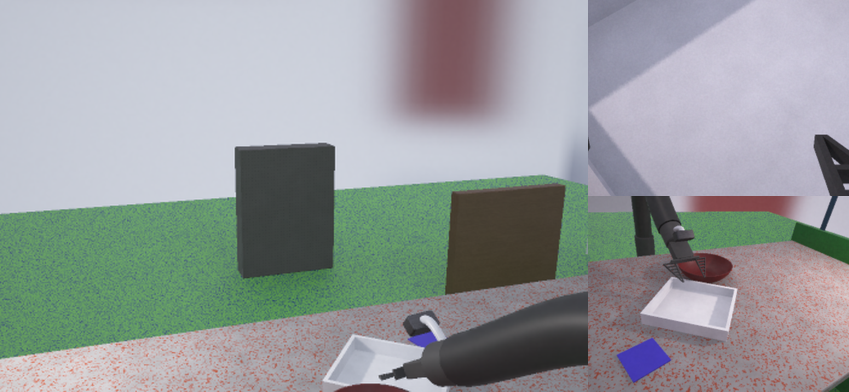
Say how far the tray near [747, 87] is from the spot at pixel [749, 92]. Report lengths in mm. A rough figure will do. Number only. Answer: 3
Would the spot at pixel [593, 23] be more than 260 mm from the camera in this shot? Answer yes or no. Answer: No
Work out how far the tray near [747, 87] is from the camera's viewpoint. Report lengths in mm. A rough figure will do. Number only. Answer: 183
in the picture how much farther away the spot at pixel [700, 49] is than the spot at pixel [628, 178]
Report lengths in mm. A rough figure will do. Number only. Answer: 35
